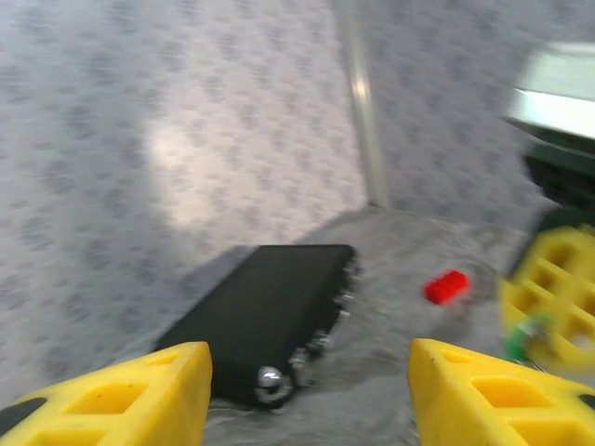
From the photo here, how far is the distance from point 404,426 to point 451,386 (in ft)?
1.193

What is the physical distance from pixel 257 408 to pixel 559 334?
1.207 feet

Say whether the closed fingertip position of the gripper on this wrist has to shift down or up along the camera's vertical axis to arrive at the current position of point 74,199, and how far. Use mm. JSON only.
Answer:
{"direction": "up", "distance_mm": 72}

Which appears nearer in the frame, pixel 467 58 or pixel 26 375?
pixel 26 375

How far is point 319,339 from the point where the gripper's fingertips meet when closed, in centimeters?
39.6

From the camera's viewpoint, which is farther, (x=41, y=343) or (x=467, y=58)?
(x=467, y=58)

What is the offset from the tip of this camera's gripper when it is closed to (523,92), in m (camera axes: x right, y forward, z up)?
(0.072, 0.027, 0.079)

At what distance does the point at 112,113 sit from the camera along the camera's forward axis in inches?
22.32

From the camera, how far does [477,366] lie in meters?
0.073

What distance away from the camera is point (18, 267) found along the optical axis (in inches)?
20.15

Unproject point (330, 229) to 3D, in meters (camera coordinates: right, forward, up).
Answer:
(0.067, 0.858, -0.015)

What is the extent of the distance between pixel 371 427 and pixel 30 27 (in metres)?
0.661

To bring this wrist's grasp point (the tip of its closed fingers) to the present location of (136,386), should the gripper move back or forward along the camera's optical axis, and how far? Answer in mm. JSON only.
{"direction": "back", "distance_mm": 22}

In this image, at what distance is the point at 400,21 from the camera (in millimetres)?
761

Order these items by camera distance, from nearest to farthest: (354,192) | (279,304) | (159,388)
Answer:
(159,388) < (279,304) < (354,192)

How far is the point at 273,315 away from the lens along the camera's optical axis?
482 mm

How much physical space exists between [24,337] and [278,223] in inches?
18.98

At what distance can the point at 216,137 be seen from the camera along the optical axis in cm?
68.7

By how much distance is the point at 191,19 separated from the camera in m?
0.628

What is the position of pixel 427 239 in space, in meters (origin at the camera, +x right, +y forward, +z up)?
(0.245, 0.714, -0.031)

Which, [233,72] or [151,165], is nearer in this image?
[151,165]

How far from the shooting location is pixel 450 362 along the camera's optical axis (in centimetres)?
7.6

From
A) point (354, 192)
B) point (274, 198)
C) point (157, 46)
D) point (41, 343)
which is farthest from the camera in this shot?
point (354, 192)

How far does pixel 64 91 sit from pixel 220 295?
1.231 ft

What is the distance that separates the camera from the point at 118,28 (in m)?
0.556

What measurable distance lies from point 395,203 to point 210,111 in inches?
21.39

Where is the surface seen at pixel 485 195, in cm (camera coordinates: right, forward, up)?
(39.6, 78.2, 6.0)
